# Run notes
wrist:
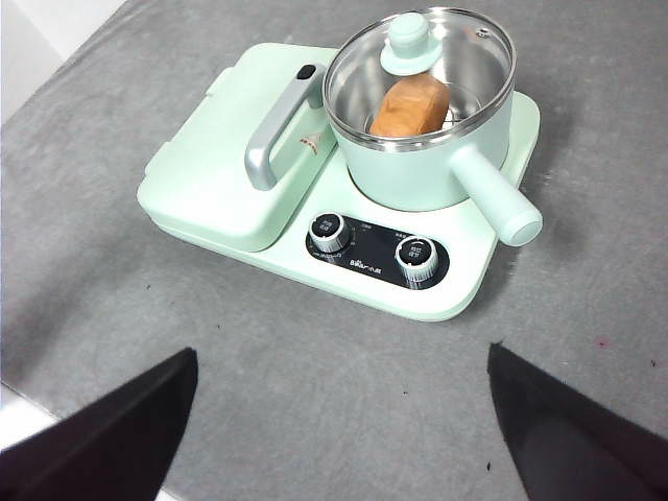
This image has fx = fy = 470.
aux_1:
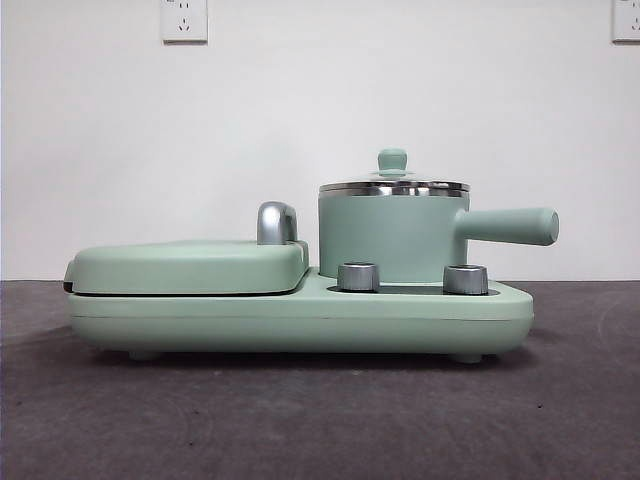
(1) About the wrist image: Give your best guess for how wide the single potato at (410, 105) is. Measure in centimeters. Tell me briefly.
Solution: The single potato at (410, 105) has a width of 5.2 cm.
